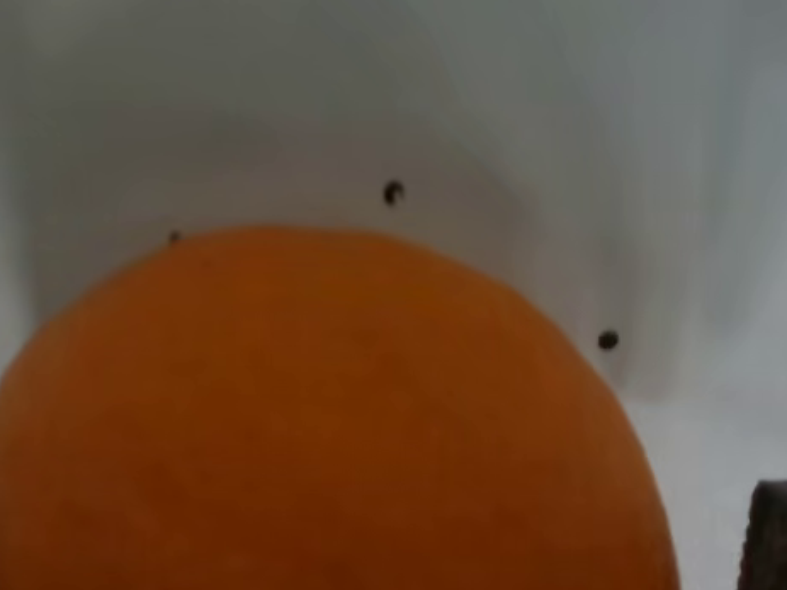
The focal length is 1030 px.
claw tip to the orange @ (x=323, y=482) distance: 2.2 centimeters
